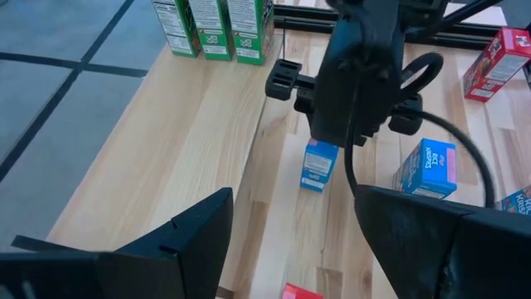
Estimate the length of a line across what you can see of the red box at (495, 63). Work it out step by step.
Actual size ≈ 7.1 cm
Edge pixels: (483, 51), (509, 77)
Apparent size = √((509 − 483)² + (77 − 51)²) = 37 px
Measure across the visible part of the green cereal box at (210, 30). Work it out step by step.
Actual size ≈ 4.5 cm
Edge pixels: (198, 32), (229, 27)
Apparent size = √((229 − 198)² + (32 − 27)²) = 31 px
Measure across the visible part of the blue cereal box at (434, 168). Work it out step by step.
Actual size ≈ 7.8 cm
Edge pixels: (403, 163), (456, 173)
Apparent size = √((456 − 403)² + (173 − 163)²) = 54 px
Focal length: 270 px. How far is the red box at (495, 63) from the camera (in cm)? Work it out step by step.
Distance = focal length × actual size ÷ apparent size = 270 × 7.1 ÷ 37 = 51.8 cm
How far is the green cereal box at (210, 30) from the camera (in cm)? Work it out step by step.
Distance = focal length × actual size ÷ apparent size = 270 × 4.5 ÷ 31 = 39.2 cm
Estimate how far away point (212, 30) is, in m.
0.385
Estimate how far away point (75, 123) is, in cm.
161.9
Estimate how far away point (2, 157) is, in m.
1.511
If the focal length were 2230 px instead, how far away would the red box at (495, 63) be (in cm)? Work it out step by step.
Distance = focal length × actual size ÷ apparent size = 2230 × 7.1 ÷ 37 = 427.9 cm
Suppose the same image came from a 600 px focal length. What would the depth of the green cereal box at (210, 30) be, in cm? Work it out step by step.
Distance = focal length × actual size ÷ apparent size = 600 × 4.5 ÷ 31 = 87.1 cm
